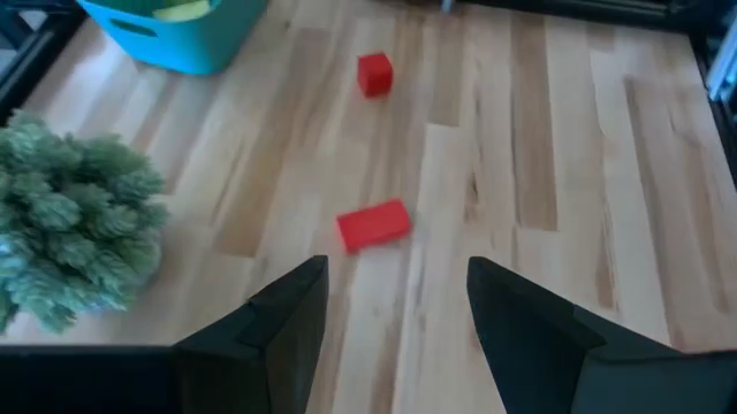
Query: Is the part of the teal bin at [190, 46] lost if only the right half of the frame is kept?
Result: yes
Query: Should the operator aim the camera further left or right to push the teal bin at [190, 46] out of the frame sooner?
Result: right
